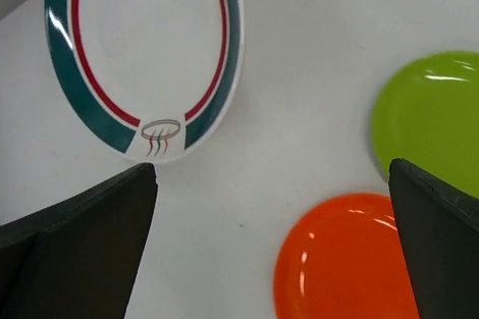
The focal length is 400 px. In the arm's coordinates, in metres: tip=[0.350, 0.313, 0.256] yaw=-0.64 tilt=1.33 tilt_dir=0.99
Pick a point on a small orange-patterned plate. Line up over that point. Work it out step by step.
Small orange-patterned plate: pixel (341, 288)
Spot straight below the gripper: (333, 249)
Offset right in the picture: about 0.005 m
Offset up in the picture: about -0.032 m
Picture right, in the arm's axes = (cos(yaw), sin(yaw)) = (cos(-0.64), sin(-0.64)) = (0.802, -0.597)
Picture up, in the arm's axes = (-sin(yaw), cos(yaw)) = (0.597, 0.802)
Move = offset right * picture right + offset up * picture up = 0.005 * (0.802, -0.597) + (-0.032) * (0.597, 0.802) = (-0.015, -0.029) m
Target = tip + move = (0.350, 0.313) + (-0.015, -0.029) = (0.335, 0.284) m
Distance to move = sqrt((-0.015)^2 + (-0.029)^2) = 0.033 m
Lined up before the move (within 0.02 m)? 0.033 >= 0.02, so no
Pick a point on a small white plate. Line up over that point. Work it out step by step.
Small white plate: pixel (145, 10)
Spot straight below the gripper: (333, 249)
Offset right in the picture: about -0.113 m
Offset up in the picture: about 0.150 m
Picture right, in the arm's axes = (cos(yaw), sin(yaw)) = (cos(-0.64), sin(-0.64)) = (0.802, -0.597)
Picture up, in the arm's axes = (-sin(yaw), cos(yaw)) = (0.597, 0.802)
Move = offset right * picture right + offset up * picture up = -0.113 * (0.802, -0.597) + 0.150 * (0.597, 0.802) = (-0.001, 0.188) m
Target = tip + move = (0.350, 0.313) + (-0.001, 0.188) = (0.349, 0.501) m
Distance to move = sqrt((-0.001)^2 + 0.188^2) = 0.188 m
Lined up before the move (within 0.02 m)? 0.188 >= 0.02, so no
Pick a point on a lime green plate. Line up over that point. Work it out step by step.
Lime green plate: pixel (458, 112)
Spot straight below the gripper: (333, 249)
Offset right in the picture: about 0.120 m
Offset up in the picture: about 0.114 m
Picture right, in the arm's axes = (cos(yaw), sin(yaw)) = (cos(-0.64), sin(-0.64)) = (0.802, -0.597)
Picture up, in the arm's axes = (-sin(yaw), cos(yaw)) = (0.597, 0.802)
Move = offset right * picture right + offset up * picture up = 0.120 * (0.802, -0.597) + 0.114 * (0.597, 0.802) = (0.164, 0.020) m
Target = tip + move = (0.350, 0.313) + (0.164, 0.020) = (0.514, 0.333) m
Distance to move = sqrt(0.164^2 + 0.020^2) = 0.165 m
Lined up before the move (within 0.02 m)? 0.165 >= 0.02, so no
